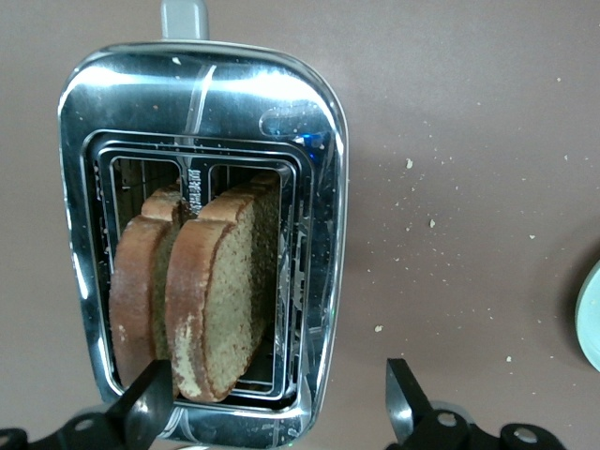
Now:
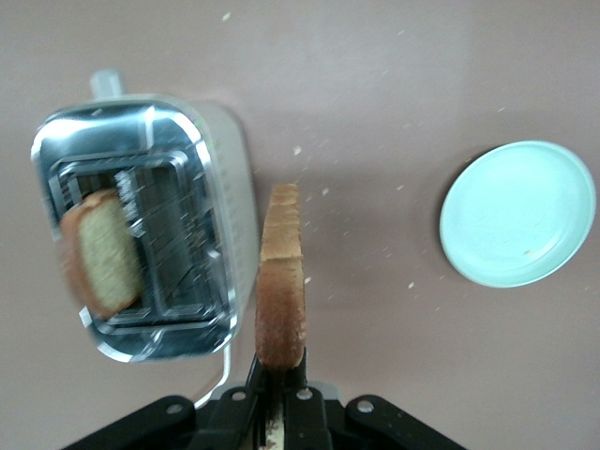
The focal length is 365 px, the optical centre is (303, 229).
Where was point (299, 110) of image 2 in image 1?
[426, 109]
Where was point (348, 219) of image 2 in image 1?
[451, 264]
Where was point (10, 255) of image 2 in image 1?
[8, 228]
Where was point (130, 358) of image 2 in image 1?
hidden
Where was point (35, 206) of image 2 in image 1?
[48, 173]
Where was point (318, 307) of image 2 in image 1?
[383, 363]
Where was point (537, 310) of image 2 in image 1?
out of view
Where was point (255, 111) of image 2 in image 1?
[365, 100]
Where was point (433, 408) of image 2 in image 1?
out of view
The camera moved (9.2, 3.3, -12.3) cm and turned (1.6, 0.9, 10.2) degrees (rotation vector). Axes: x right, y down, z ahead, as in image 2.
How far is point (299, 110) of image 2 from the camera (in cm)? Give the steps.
In image 1: (426, 109)
Lens distortion: small
Corrected for the turn = (426, 109) rotated by (-1.6, -0.9, -10.2) degrees = (397, 102)
Shift in x = 397 − 299 = 98 px
Pixels from centre = 397 − 303 = 94 px
Depth = (focal length × move right − pixels from centre × move ahead) / shift = (365 × 9.2 − 94 × (-12.3)) / 98 = (3358 − (-1156.2)) / 98 = 4514.2 / 98 = 46.1 cm
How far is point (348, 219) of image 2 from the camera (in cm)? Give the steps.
In image 1: (451, 264)
Lens distortion: small
Corrected for the turn = (451, 264) rotated by (-1.6, -0.9, -10.2) degrees = (449, 248)
Shift in x = 449 − 348 = 101 px
Pixels from centre = 449 − 303 = 146 px
Depth = (focal length × move right − pixels from centre × move ahead) / shift = (365 × 9.2 − 146 × (-12.3)) / 101 = (3358 − (-1795.8)) / 101 = 5153.8 / 101 = 51.0 cm
